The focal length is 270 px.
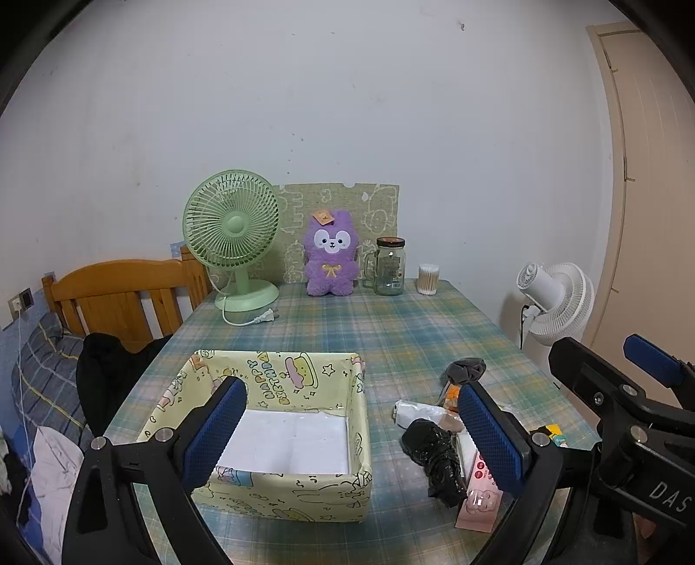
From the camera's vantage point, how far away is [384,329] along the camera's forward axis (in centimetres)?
52.6

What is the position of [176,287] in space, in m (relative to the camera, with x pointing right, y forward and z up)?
(-0.545, 0.707, 0.052)

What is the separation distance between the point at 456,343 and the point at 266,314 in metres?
0.387

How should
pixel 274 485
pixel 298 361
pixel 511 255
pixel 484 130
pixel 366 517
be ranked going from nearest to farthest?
pixel 274 485, pixel 366 517, pixel 298 361, pixel 484 130, pixel 511 255

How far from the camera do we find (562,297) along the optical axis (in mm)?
642

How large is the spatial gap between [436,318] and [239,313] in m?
0.446

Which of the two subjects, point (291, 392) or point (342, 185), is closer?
point (291, 392)

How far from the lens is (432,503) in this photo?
8.02 inches

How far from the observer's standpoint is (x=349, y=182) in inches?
26.25

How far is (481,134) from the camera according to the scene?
626mm

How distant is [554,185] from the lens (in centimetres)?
70.0

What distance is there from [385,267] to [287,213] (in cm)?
30.2

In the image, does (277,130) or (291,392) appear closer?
(291,392)

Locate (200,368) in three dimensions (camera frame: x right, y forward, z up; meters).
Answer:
(-0.176, 0.272, -0.075)

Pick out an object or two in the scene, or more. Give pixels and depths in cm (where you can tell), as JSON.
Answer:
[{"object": "cotton-swab tub", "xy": [428, 279], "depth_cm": 67.2}, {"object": "green desk fan", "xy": [232, 237], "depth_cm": 48.5}, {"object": "wooden chair", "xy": [117, 296]}, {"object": "glass jar", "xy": [389, 266]}, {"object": "dark grey scrunched cloth", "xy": [467, 370], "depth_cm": 33.2}, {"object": "yellow cartoon-print box", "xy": [300, 489], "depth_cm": 15.0}]

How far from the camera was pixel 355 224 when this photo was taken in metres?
0.716

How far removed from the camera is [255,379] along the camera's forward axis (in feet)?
0.955

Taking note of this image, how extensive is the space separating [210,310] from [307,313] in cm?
24.8
